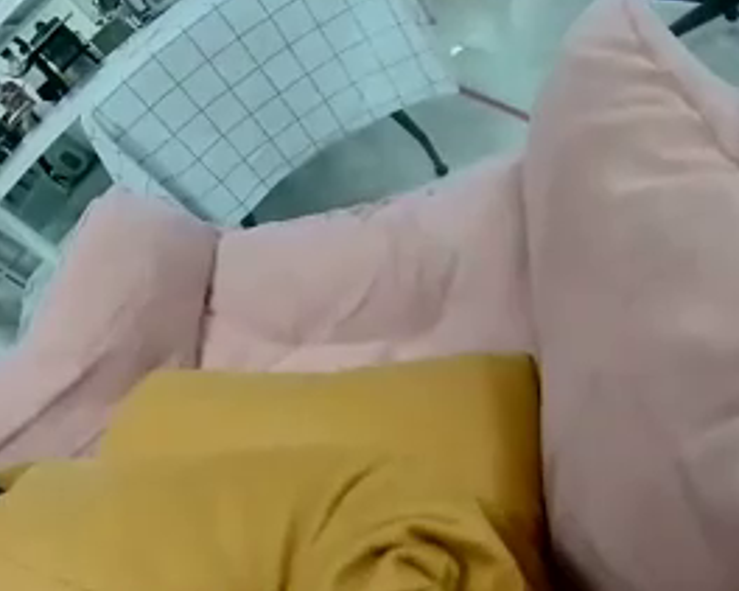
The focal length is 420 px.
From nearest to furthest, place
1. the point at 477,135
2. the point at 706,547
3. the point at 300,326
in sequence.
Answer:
the point at 706,547 → the point at 300,326 → the point at 477,135

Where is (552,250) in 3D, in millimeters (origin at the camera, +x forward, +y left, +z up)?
(249, -108, 29)

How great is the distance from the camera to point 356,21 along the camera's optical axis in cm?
78.4

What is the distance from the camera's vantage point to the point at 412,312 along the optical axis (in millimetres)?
423

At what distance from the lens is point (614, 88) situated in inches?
8.61

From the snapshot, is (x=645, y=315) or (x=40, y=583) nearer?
(x=40, y=583)

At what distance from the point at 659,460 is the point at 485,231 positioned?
28.9 cm

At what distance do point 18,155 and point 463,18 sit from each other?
6.128ft

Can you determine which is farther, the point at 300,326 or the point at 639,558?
the point at 300,326

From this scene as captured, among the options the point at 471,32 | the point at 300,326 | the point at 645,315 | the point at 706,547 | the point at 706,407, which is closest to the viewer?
the point at 706,547

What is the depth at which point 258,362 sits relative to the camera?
0.456 metres

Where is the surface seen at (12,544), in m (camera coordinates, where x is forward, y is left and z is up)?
(0.110, 0.139, -0.089)

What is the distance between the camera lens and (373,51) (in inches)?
32.50

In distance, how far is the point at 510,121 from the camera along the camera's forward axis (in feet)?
3.930

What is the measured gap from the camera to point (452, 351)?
0.373 metres

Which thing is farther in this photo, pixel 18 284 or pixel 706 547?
pixel 18 284

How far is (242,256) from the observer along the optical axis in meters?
0.518

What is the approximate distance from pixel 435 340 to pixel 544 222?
6.32 inches

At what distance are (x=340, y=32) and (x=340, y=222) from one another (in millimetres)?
491

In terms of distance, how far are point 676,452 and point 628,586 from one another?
0.159ft

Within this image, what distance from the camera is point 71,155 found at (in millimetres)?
1848

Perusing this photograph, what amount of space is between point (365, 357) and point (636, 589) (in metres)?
0.334

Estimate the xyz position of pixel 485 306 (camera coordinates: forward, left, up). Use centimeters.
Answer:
(35.8, -9.8, -0.8)
